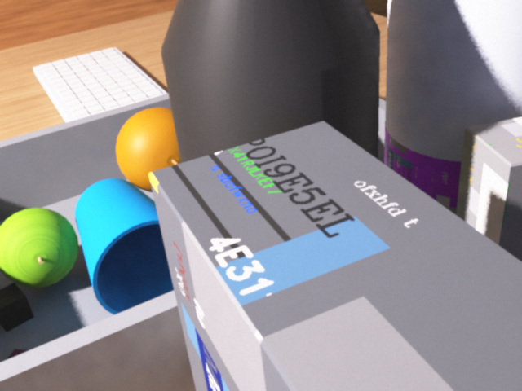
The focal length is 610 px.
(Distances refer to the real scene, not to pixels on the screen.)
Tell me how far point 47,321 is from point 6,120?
0.420 metres

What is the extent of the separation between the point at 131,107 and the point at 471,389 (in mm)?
528

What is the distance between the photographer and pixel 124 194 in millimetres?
456

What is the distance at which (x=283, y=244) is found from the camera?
0.487 ft

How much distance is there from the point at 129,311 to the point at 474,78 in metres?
0.222

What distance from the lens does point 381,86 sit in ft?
2.529

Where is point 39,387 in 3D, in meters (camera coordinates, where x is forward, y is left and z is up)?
(0.327, 0.119, -0.103)

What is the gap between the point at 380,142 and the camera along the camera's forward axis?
562 millimetres

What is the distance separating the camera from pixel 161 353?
36.0 centimetres

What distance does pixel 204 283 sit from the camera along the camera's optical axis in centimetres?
15.7

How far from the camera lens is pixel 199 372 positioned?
0.706 feet

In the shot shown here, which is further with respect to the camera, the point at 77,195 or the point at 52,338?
the point at 77,195

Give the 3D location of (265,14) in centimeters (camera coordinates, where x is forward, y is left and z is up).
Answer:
(20.8, -0.2, 6.2)

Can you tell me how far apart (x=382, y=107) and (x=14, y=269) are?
335 millimetres

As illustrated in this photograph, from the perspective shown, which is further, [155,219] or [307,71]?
[155,219]

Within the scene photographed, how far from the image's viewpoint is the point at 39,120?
0.778 meters

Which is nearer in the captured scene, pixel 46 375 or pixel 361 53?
pixel 361 53
